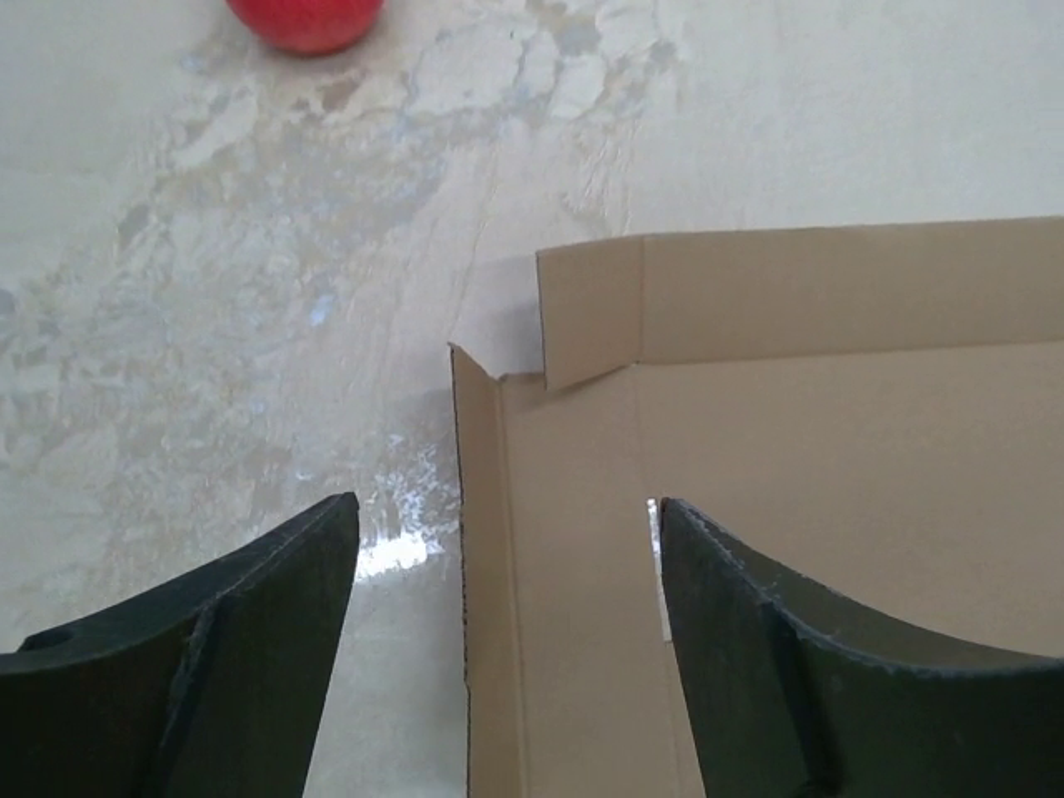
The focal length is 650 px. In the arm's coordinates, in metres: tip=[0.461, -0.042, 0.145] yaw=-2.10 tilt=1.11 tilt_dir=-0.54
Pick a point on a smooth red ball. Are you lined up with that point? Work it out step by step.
Smooth red ball: at (326, 29)
Spot straight below the gripper: (510, 544)
Offset right in the picture ≈ -0.088 m
Offset up in the picture ≈ 0.231 m
Picture right, in the arm's axes = (cos(yaw), sin(yaw)) = (cos(-2.10), sin(-2.10)) = (-0.505, -0.863)
Picture up, in the arm's axes = (-sin(yaw), cos(yaw)) = (0.863, -0.505)
Move = offset right · picture right + offset up · picture up = -0.088 · (-0.505, -0.863) + 0.231 · (0.863, -0.505) = (0.244, -0.041) m
New position = tip + move = (0.461, -0.042) + (0.244, -0.041) = (0.705, -0.083) m
Length of the move = √(0.244² + (-0.041)²) = 0.247 m
Lined up (within 0.02 m)? 0.247 ≥ 0.02, so no
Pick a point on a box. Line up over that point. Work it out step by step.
Box: at (848, 391)
Spot straight below the gripper: (510, 544)
Offset right in the picture ≈ 0.155 m
Offset up in the picture ≈ 0.069 m
Picture right, in the arm's axes = (cos(yaw), sin(yaw)) = (cos(-2.10), sin(-2.10)) = (-0.505, -0.863)
Picture up, in the arm's axes = (-sin(yaw), cos(yaw)) = (0.863, -0.505)
Move = offset right · picture right + offset up · picture up = 0.155 · (-0.505, -0.863) + 0.069 · (0.863, -0.505) = (-0.019, -0.169) m
New position = tip + move = (0.461, -0.042) + (-0.019, -0.169) = (0.442, -0.211) m
Length of the move = √((-0.019)² + (-0.169)²) = 0.170 m
Lined up before moving (within 0.02 m)? 0.170 ≥ 0.02, so no
